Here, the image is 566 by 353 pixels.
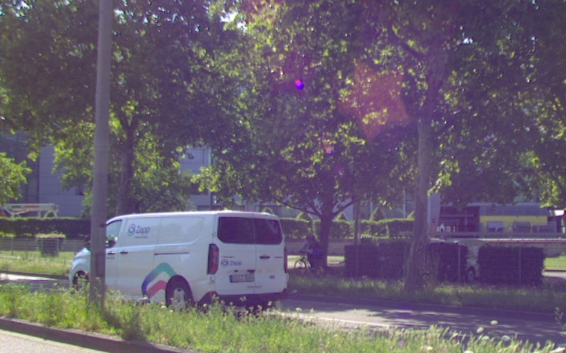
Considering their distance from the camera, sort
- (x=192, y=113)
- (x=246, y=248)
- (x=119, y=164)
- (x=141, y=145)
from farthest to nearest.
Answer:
(x=119, y=164), (x=141, y=145), (x=192, y=113), (x=246, y=248)

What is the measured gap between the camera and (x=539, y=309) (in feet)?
42.3

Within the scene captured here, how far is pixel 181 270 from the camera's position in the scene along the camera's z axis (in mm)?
12239

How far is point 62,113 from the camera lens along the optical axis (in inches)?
922

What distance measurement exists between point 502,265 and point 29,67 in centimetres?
1711

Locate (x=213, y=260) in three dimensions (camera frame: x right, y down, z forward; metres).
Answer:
(-1.13, 1.39, 11.64)

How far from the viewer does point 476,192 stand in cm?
2471

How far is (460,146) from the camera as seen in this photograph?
2548cm

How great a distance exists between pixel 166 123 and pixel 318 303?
13.3 meters

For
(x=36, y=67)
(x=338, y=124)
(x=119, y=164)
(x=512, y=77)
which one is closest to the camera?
(x=338, y=124)

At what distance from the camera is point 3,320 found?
35.4ft

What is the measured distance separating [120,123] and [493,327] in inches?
813

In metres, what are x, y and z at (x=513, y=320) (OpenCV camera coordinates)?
(4.48, 2.72, 12.90)

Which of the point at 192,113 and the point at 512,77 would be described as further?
the point at 192,113

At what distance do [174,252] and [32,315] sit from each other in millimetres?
2745

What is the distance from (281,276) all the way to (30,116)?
63.1ft

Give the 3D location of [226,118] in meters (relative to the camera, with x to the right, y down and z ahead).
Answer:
(-2.18, -2.18, 27.77)

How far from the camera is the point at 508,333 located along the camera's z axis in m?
10.7

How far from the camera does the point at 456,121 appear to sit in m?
18.2

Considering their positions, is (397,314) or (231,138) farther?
(231,138)

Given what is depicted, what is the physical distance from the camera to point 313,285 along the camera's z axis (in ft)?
39.9

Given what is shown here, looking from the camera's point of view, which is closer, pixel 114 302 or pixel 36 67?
pixel 114 302

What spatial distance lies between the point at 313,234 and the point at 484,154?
13.6m
